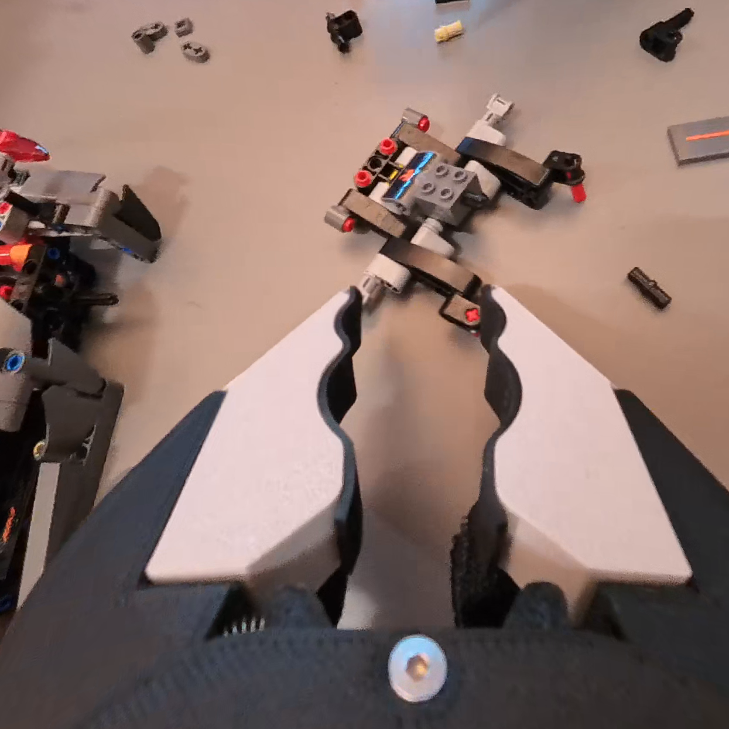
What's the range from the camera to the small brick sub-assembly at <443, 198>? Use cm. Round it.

15 centimeters

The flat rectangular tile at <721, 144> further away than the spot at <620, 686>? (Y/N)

Y

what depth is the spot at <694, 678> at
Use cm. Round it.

5 centimeters

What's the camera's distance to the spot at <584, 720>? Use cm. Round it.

4 centimeters

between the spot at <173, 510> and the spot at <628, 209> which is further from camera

The spot at <628, 209>

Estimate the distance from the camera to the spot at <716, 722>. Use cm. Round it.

4 centimeters

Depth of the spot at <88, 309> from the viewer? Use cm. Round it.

21 centimeters

